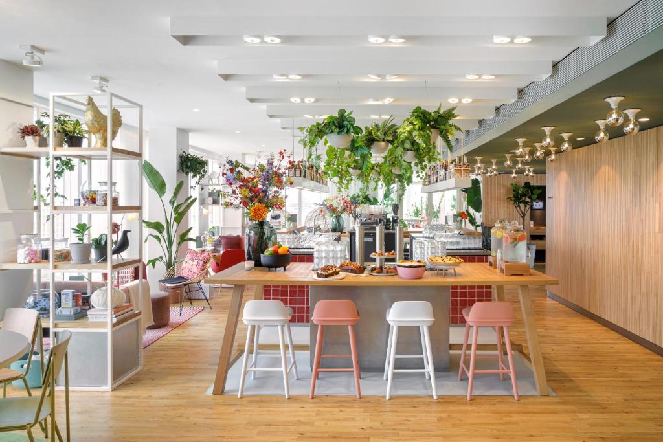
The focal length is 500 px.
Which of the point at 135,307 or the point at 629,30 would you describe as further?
the point at 135,307

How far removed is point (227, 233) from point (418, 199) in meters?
6.02

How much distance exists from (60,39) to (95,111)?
0.73 meters

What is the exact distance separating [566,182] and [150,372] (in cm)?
646

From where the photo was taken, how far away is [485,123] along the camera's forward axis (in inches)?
286

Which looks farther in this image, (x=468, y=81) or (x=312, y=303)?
(x=468, y=81)

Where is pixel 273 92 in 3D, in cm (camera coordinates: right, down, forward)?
(-66, -147, 568)

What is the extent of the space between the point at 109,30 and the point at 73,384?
2.89 metres

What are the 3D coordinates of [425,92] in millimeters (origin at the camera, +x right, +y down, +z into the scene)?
(1070, -1466, 5691)

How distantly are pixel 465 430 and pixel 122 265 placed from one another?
9.77ft

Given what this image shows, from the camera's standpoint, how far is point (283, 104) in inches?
258

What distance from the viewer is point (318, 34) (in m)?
3.69

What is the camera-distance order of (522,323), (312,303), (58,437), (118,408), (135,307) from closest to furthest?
(58,437), (118,408), (312,303), (135,307), (522,323)

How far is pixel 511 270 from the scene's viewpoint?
4016mm

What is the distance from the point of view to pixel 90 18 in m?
3.71

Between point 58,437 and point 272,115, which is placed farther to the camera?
point 272,115

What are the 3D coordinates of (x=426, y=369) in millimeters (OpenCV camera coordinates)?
(757, 1183, 3971)

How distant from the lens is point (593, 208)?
6.82 m

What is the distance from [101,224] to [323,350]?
5294 mm

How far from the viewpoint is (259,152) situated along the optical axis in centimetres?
1299

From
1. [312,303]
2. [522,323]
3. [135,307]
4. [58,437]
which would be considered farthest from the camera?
[522,323]

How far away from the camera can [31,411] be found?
256 cm

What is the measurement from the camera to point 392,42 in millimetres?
3914
